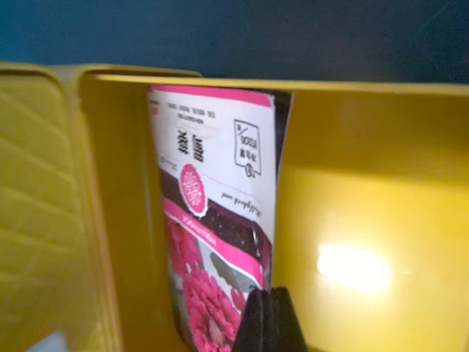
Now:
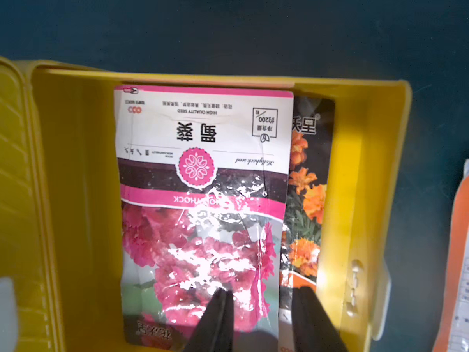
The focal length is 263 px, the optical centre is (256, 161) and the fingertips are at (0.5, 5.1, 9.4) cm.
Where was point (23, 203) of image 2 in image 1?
[74, 240]
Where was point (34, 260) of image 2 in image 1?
[89, 301]
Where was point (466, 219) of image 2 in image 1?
out of view
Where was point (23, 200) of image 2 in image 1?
[75, 236]
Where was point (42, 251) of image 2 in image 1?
[98, 289]
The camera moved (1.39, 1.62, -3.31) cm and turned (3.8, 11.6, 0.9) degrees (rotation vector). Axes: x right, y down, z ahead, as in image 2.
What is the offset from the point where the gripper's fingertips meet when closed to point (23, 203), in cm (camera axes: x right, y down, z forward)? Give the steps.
Match in image 1: (74, 240)
Lens distortion: small
With the camera's turn undone = (74, 240) rotated by (-3.8, -11.6, -0.9) degrees = (-24, 281)
Parallax in y = 281 − 203 = 78 px
Pixels from centre = 281 − 161 = 120 px
Depth = (focal length × move down − pixels from centre × move ahead) ÷ parallax = (263 × 1.62 − 120 × (-3.31)) ÷ 78 = (426.06 − (-397.2)) ÷ 78 = 823.26 ÷ 78 = 10.6 cm
Right of the camera = (x − centre x) × depth ÷ focal length = (23 − 256) × 10.6 ÷ 263 = -9.4 cm
Down from the camera = (y − centre y) × depth ÷ focal length = (203 − 161) × 10.6 ÷ 263 = 1.7 cm
Offset = (right, down, depth) − fingertips = (-9.4, 1.7, 10.6) − (0.5, 5.1, 9.4) = (-9.9, -3.4, 1.2) cm
Between the fingers? no
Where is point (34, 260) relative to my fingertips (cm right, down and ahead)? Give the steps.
Match in image 1: (89, 301)
Lens distortion: small
With the camera's turn undone = (89, 301) rotated by (-3.8, -11.6, -0.9) degrees = (-5, 356)
Parallax in y = 356 − 260 = 96 px
Pixels from centre = 356 − 161 = 195 px
Depth = (focal length × move down − pixels from centre × move ahead) ÷ parallax = (263 × 1.62 − 195 × (-3.31)) ÷ 96 = (426.06 − (-645.45)) ÷ 96 = 1071.51 ÷ 96 = 11.2 cm
Right of the camera ≈ -9.5 cm
Down from the camera ≈ 3.9 cm
Offset = (right, down, depth) − fingertips = (-9.5, 3.9, 11.2) − (0.5, 5.1, 9.4) = (-10.0, -1.2, 1.8) cm
Between the fingers? no
